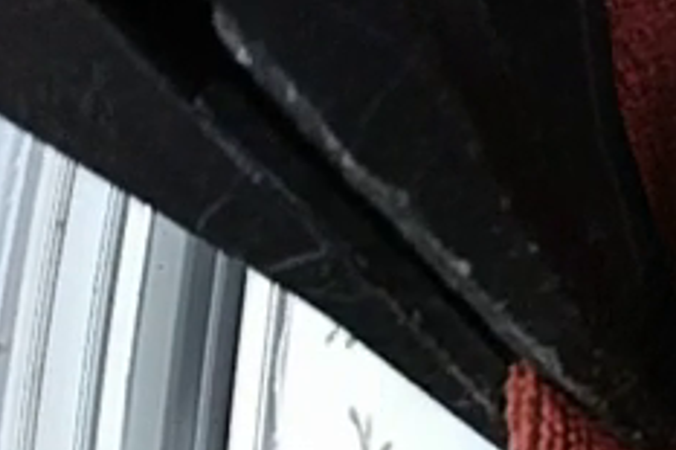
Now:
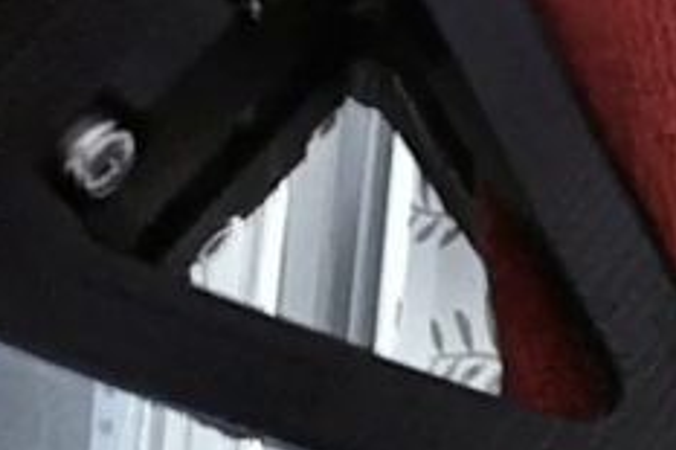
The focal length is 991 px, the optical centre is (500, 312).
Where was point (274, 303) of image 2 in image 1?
[140, 280]
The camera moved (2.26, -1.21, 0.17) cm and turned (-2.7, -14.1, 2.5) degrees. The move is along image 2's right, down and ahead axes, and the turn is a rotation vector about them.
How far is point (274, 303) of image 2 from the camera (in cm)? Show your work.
In image 1: (140, 280)
Lens distortion: too large to triangulate
Depth by eye ≈ 20.4 cm
